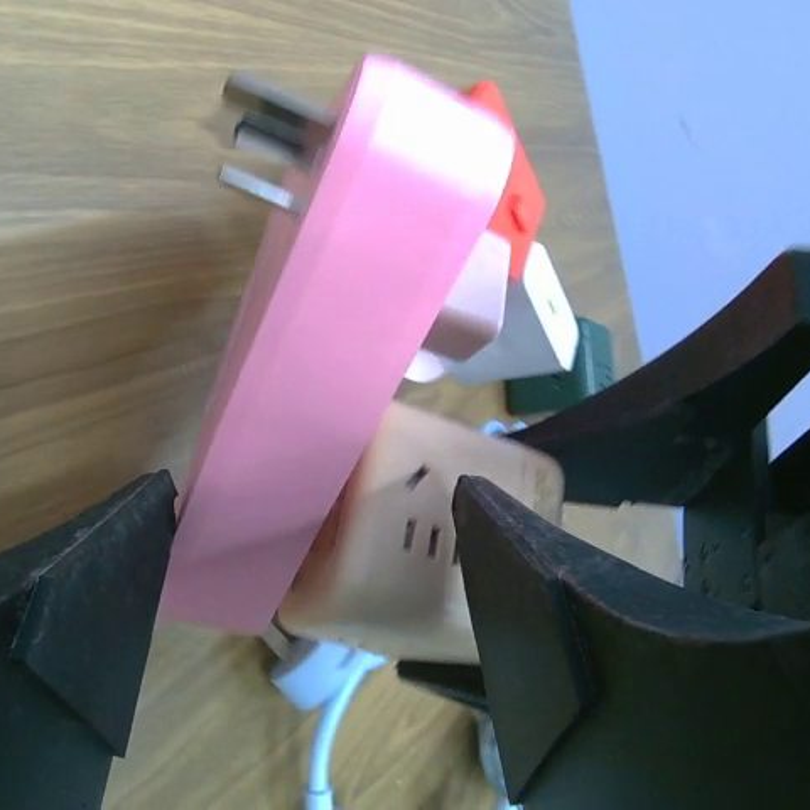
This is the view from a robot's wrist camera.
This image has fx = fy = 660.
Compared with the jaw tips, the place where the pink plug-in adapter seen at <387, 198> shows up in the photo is higher.
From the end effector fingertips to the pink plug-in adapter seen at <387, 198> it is 7 cm.
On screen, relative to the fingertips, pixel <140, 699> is lower.
